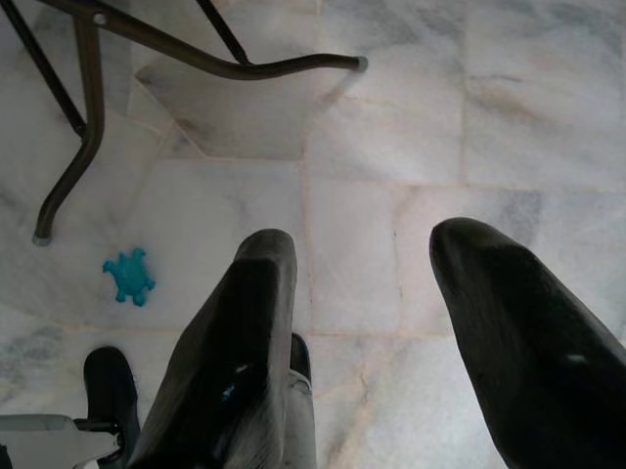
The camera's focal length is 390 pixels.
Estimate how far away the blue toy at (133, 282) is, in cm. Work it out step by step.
Real size: about 9.1 cm
Endpoints: (120, 254), (143, 304)
Size in the image = sqrt((143 - 120)^2 + (304 - 254)^2) = 55 px
Distance = focal length * real size / size in the image = 390 * 9.1 / 55 = 64.5 cm
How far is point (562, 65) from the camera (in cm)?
72.9
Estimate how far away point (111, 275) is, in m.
0.648
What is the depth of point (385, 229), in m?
0.666
